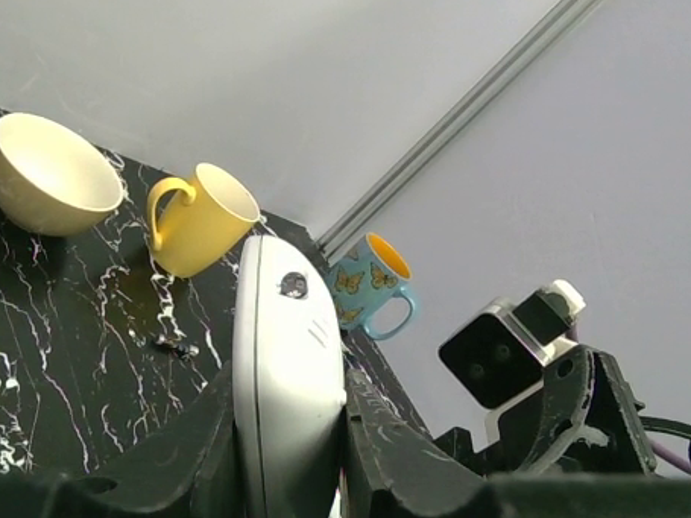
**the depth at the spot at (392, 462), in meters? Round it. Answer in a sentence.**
The depth of the spot at (392, 462) is 0.09 meters.

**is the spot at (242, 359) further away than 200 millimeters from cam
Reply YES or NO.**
NO.

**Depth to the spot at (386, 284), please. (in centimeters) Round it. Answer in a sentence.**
The range from the camera to the spot at (386, 284) is 77 centimeters.

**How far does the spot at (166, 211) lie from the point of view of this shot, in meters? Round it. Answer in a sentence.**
The spot at (166, 211) is at a depth of 0.59 meters.

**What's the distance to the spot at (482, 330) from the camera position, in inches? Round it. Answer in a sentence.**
The spot at (482, 330) appears at a camera distance of 11 inches.

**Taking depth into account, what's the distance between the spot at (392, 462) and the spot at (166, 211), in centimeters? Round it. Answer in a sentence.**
distance from the spot at (392, 462) to the spot at (166, 211) is roughly 54 centimeters

